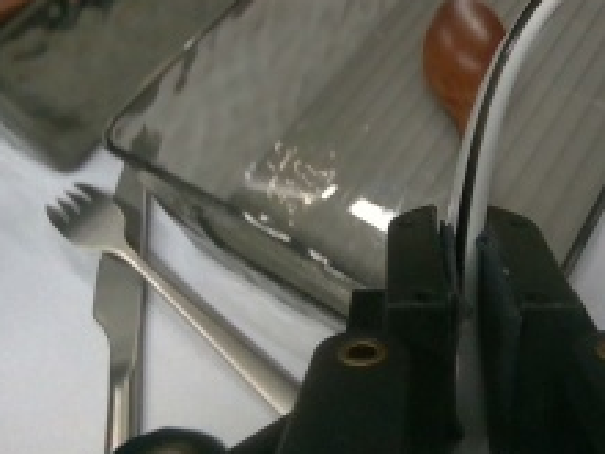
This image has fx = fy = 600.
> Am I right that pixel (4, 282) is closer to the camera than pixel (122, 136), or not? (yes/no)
No.
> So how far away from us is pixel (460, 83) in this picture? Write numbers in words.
Twenty-six centimetres.
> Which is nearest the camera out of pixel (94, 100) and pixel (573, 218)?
Pixel (573, 218).
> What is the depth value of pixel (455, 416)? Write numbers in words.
Eight centimetres.
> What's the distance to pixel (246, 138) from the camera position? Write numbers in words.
Twenty-seven centimetres.
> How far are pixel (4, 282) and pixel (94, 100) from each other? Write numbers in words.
Nine centimetres.
